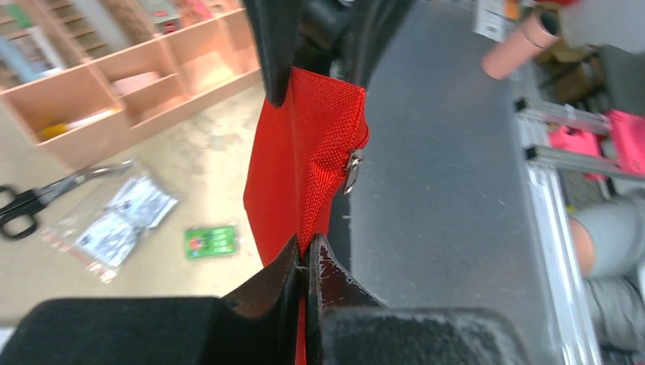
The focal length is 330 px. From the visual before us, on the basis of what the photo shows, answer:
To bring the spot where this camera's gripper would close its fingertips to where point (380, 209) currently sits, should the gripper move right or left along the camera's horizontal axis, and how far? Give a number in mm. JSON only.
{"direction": "right", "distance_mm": 91}

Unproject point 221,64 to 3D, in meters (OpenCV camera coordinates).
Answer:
(-0.153, -0.176, 0.471)

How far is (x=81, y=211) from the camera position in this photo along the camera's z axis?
0.37 m

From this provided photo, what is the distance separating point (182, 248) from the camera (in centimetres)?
40.1

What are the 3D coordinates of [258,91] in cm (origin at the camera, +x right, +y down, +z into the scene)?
(-10.7, -14.6, 50.6)

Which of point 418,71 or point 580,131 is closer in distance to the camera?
point 418,71

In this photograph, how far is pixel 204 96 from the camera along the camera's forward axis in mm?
436

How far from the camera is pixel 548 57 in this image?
2.32 metres

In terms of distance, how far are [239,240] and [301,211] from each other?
1.057 feet

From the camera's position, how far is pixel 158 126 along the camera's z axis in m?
0.42

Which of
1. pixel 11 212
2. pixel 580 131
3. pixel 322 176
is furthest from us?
pixel 580 131

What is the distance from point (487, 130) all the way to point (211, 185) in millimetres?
536

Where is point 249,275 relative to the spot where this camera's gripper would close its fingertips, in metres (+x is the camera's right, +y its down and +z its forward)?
(-0.092, 0.091, 0.272)

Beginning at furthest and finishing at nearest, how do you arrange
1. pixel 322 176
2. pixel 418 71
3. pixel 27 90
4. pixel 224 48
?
pixel 418 71, pixel 224 48, pixel 27 90, pixel 322 176

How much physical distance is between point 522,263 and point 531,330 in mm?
110

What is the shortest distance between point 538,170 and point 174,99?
2.251ft

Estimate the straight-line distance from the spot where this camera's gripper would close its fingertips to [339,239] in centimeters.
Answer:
32.7

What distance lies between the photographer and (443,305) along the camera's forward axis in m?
0.50

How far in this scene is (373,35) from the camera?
0.490 ft

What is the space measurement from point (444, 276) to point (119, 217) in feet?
1.51

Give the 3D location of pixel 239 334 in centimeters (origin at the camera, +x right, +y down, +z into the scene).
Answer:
(-1.1, 2.0, 4.3)

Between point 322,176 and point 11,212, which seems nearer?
point 322,176

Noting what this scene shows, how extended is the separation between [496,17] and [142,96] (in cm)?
78.0

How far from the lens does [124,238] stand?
1.234 ft

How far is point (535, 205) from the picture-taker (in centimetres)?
63.7

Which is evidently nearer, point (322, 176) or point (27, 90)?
point (322, 176)

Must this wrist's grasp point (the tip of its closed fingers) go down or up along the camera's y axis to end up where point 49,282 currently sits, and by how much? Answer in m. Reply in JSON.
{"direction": "down", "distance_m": 0.078}
